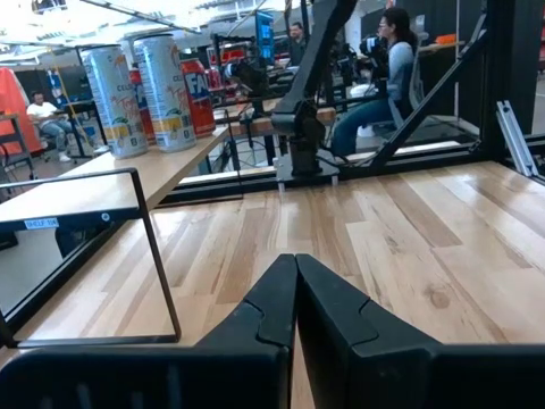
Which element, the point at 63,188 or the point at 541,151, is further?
the point at 541,151

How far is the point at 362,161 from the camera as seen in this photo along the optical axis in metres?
0.76

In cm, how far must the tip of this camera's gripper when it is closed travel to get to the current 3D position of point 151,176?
34.1

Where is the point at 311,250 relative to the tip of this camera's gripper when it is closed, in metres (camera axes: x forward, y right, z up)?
(0.394, 0.046, -0.043)

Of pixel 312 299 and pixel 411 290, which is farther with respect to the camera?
pixel 411 290

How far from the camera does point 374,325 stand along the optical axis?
6.4 cm

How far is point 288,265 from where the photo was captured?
0.313ft

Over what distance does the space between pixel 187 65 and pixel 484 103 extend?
0.55 m

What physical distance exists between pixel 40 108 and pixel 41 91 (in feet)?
0.80

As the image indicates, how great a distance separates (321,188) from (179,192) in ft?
0.99

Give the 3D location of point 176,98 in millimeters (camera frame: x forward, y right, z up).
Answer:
(506, -133, 147)

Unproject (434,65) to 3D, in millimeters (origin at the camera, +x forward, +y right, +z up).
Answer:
(4417, 1923, 1657)

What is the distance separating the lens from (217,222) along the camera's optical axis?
0.65 m

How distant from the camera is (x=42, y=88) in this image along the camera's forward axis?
394.8 centimetres

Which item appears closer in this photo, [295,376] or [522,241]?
[295,376]

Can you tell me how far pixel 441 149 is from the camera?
787mm

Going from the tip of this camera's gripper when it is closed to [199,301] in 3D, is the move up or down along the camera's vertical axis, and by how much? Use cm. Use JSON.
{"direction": "down", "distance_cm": 9.4}

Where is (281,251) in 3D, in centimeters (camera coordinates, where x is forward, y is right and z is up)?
(51.3, 1.1, -6.6)

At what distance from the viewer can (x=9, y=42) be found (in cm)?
374.1

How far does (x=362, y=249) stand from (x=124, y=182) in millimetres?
307

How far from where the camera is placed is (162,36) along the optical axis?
0.48m

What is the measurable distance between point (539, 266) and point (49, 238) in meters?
3.54

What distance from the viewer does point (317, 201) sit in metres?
0.67

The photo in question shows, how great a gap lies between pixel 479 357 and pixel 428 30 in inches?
211.50

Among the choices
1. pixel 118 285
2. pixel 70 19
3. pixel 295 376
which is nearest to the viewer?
pixel 295 376

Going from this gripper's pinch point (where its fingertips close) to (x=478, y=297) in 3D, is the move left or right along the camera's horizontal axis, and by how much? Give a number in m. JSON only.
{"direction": "right", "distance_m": 0.195}

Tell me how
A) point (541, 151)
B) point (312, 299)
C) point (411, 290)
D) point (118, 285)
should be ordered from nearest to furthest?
point (312, 299) < point (411, 290) < point (118, 285) < point (541, 151)
